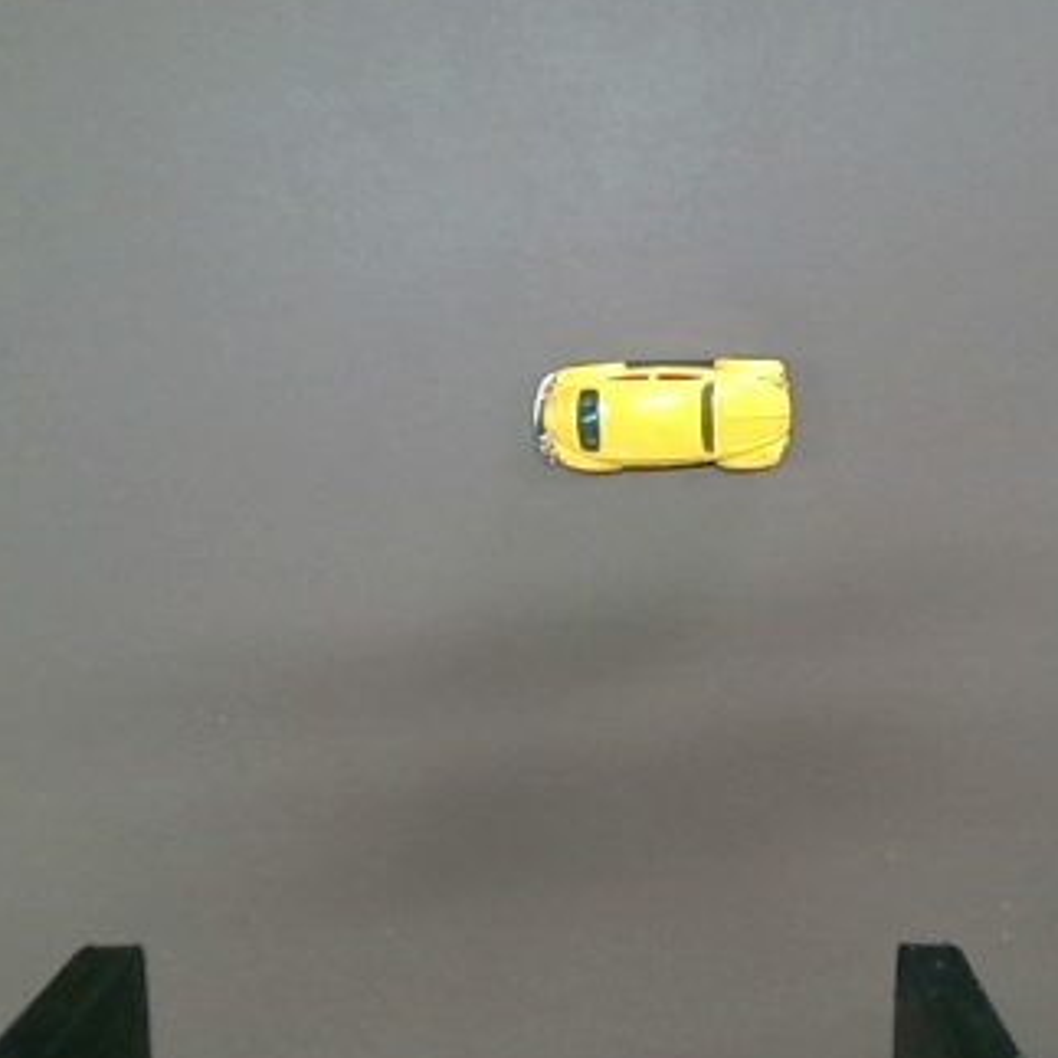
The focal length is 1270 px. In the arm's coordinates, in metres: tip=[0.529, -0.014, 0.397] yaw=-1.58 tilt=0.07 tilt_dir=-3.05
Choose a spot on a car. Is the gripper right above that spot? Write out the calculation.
Car: at (663, 414)
Going straight down, the gripper lands at: (577, 496)
Gap right in the image: about 0.037 m
Gap up in the image: about 0.037 m
Image right, in the arm's axes = (cos(yaw), sin(yaw)) = (cos(-1.58), sin(-1.58)) = (-0.009, -1.000)
Image up, in the arm's axes = (-sin(yaw), cos(yaw)) = (1.000, -0.009)
Move = gap right * image right + gap up * image up = 0.037 * (-0.009, -1.000) + 0.037 * (1.000, -0.009) = (0.037, -0.037) m
Goal = tip + move = (0.529, -0.014) + (0.037, -0.037) = (0.566, -0.051) m
Distance to move = sqrt(0.037^2 + (-0.037)^2) = 0.052 m
Lined up (within 0.02 m)? 0.052 >= 0.02, so no
